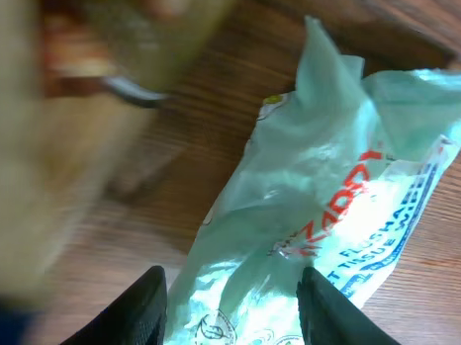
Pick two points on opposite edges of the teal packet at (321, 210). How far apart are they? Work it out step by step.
Physical span: about 5.6 cm
Edges: (237, 167), (400, 250)
Span in the image = sqrt((400 - 237)^2 + (250 - 167)^2) = 183 px
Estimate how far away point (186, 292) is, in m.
0.09
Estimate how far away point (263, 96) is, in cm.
9.8
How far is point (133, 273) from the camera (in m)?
0.12
